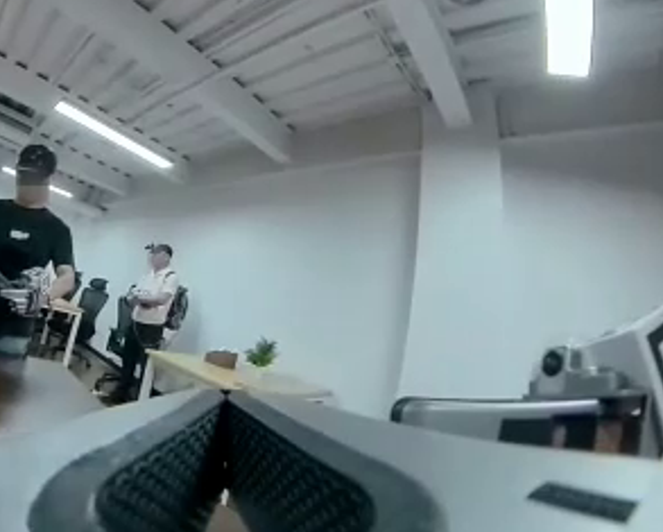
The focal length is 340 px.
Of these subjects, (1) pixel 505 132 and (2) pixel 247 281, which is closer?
(1) pixel 505 132

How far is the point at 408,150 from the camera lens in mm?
2655

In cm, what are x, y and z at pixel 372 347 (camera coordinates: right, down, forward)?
(29.7, 57.6, 252.2)

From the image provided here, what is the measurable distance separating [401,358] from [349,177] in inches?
57.42

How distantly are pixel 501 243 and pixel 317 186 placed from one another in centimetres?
153.6

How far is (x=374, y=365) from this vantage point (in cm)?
249.0

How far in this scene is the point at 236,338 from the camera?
3.031 m

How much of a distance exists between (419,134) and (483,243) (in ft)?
3.399

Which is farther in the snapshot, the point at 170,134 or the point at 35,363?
the point at 170,134

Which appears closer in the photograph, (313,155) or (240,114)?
(240,114)

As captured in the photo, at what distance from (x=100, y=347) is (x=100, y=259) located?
138.9cm

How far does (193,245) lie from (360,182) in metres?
1.928

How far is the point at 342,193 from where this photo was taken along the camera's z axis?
2859 millimetres

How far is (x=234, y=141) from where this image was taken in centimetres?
337.1

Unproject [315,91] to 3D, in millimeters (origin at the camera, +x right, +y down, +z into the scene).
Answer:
(-69, -1389, 2572)

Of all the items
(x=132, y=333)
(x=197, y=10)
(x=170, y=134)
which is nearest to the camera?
(x=197, y=10)

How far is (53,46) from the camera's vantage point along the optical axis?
187.0cm

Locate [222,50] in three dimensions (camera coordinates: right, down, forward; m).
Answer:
(-0.714, -1.579, 2.115)

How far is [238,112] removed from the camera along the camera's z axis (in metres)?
2.478

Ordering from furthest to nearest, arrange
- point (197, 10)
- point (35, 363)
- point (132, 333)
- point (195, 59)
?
1. point (132, 333)
2. point (195, 59)
3. point (197, 10)
4. point (35, 363)

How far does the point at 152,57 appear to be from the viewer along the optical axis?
1.787 m

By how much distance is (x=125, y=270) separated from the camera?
13.062ft

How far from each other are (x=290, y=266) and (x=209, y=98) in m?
1.528
